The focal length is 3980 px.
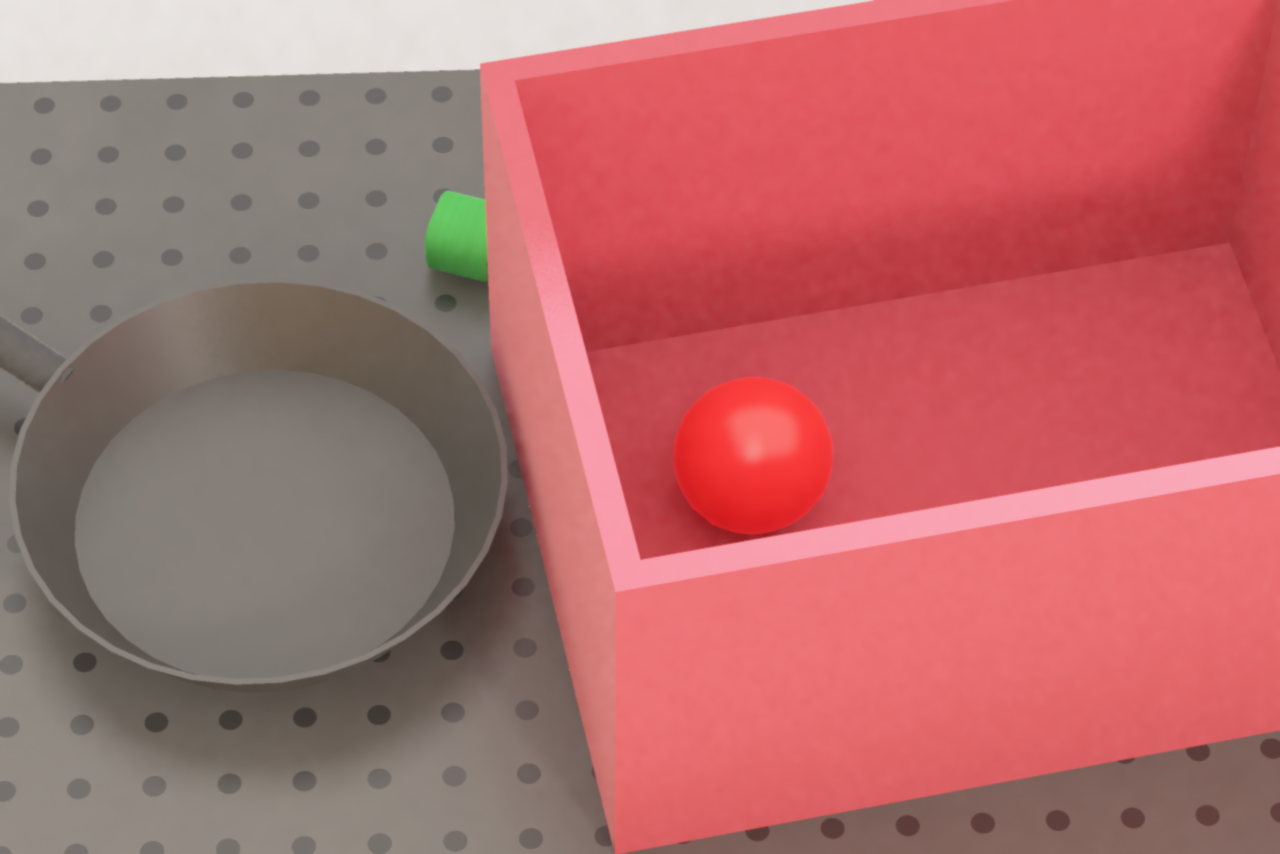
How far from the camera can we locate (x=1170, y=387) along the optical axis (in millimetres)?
2005

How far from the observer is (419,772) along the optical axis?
73.75 inches

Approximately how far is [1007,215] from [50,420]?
48.7cm

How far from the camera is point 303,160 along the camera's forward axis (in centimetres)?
209.2

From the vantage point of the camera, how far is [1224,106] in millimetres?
1967

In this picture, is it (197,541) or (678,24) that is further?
(678,24)

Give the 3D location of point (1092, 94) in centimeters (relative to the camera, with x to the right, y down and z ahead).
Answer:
(22.0, -16.2, 193.6)

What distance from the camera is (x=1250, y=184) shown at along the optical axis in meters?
2.006

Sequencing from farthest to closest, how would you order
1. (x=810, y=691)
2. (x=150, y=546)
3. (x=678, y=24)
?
(x=678, y=24)
(x=150, y=546)
(x=810, y=691)

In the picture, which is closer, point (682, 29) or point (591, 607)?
point (591, 607)

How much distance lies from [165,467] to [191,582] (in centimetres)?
7.0

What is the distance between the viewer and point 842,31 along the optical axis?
6.096 ft

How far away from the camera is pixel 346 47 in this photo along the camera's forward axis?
2323mm

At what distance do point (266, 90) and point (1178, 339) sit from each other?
0.501 m

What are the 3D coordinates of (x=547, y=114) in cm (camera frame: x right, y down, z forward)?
(-4.3, -14.6, 186.0)

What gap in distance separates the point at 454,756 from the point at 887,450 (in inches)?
10.82

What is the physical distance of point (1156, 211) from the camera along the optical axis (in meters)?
2.024
